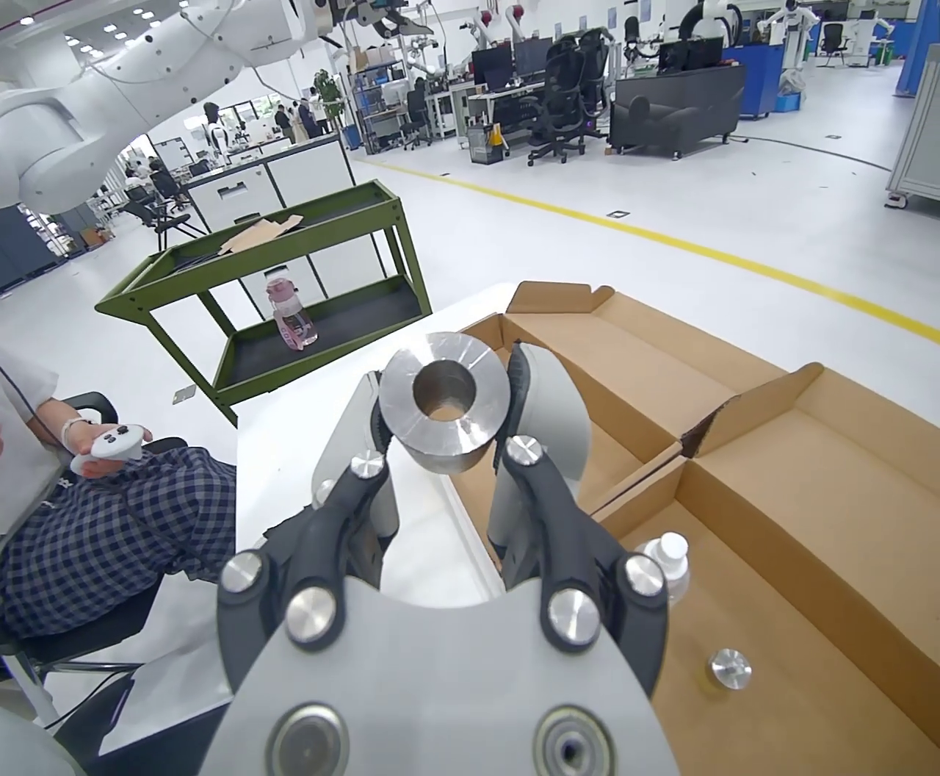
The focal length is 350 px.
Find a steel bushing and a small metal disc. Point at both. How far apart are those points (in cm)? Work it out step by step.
Steel bushing: pixel (471, 441), depth ~ 10.0 cm
Small metal disc: pixel (730, 670), depth ~ 21.5 cm
Offset in the image plane ~ 26.3 cm
Depth offset = 21.5 - 10.0 = 11.5 cm
Straight-line distance = sqrt(offset in the image plane**2 + depth offset**2) = sqrt(26.3**2 + 11.5**2) = 28.7 cm
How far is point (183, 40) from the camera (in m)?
0.378
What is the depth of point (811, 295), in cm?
139.0
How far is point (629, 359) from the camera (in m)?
0.473
